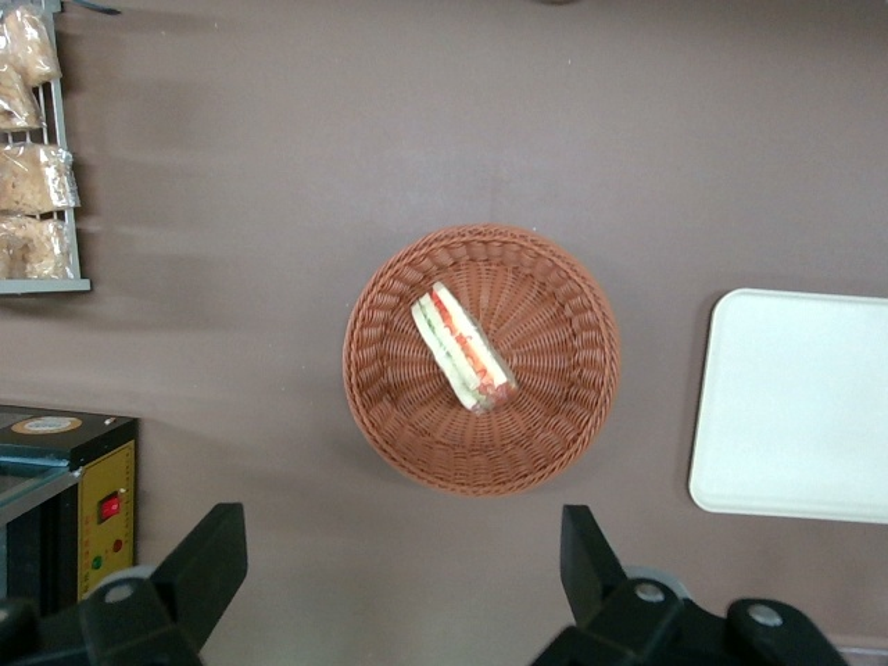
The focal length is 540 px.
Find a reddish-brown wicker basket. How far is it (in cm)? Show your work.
Pixel: (541, 308)
Edges: (344, 360), (618, 360)
Size in the image = 618 - 344 = 274 px
Actual size ≈ 29.0 cm
Distance from the camera = focal length · actual size / size in the image = 540 · 29.0 / 274 = 57.2 cm
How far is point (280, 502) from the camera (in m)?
0.651
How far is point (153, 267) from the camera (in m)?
0.615
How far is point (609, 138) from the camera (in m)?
0.592
